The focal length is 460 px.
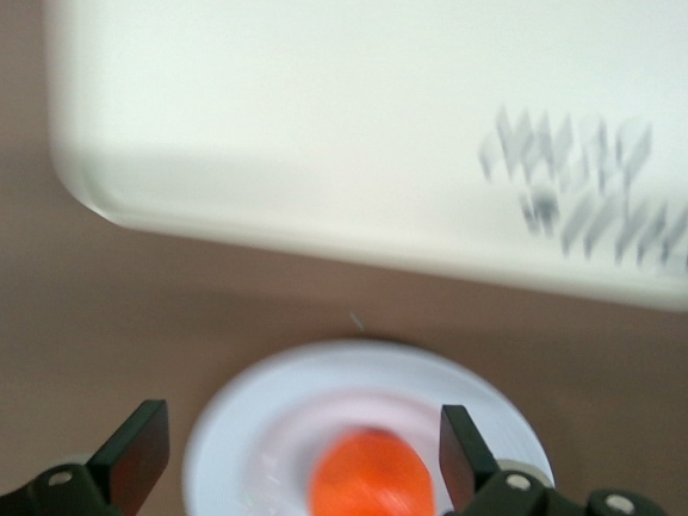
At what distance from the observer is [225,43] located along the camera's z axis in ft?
0.792

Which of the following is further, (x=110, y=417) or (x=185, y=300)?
(x=110, y=417)

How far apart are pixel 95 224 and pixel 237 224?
0.301 feet

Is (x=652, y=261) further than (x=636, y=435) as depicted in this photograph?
No

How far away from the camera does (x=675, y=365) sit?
0.866ft

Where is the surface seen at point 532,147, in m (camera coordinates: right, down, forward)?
(0.096, -0.057, 0.238)

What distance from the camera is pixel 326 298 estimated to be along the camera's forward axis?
27.7 centimetres

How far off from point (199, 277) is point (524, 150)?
198mm

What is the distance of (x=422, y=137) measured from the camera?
0.243m

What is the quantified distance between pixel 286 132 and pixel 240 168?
0.109ft

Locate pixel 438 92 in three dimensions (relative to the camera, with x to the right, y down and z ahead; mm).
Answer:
(48, -85, 237)

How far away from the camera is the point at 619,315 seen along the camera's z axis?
0.857 ft

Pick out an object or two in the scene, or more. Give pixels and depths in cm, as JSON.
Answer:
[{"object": "orange", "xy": [372, 483], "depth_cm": 25.0}]

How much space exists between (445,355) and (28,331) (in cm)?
27.5

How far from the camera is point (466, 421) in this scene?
137 millimetres

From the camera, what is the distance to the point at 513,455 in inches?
10.51

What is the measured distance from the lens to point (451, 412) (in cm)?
14.3

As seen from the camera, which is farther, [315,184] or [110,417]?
[110,417]
